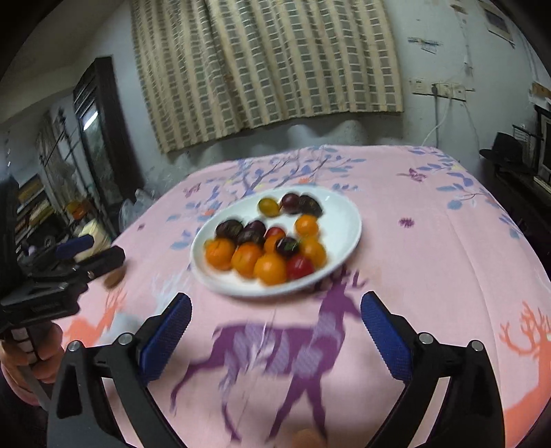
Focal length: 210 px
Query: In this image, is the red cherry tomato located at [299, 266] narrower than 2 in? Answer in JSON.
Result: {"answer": true}
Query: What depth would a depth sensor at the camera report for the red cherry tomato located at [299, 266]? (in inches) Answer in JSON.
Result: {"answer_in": 9}
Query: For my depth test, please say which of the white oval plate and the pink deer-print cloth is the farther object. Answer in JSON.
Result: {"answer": "white oval plate"}
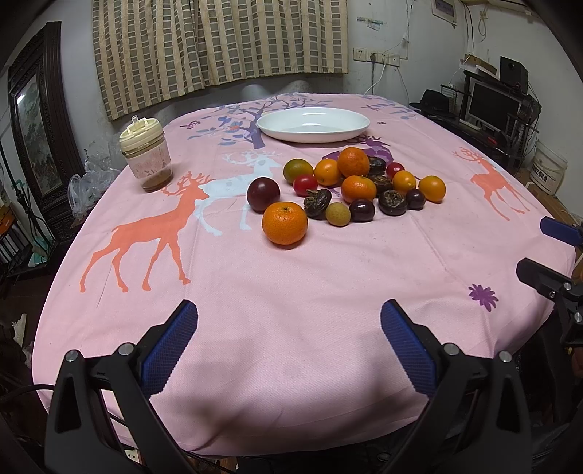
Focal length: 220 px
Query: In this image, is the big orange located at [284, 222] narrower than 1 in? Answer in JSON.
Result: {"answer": false}
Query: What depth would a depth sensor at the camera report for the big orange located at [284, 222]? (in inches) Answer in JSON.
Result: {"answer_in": 8}
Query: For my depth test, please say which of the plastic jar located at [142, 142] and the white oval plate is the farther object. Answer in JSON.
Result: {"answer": "white oval plate"}
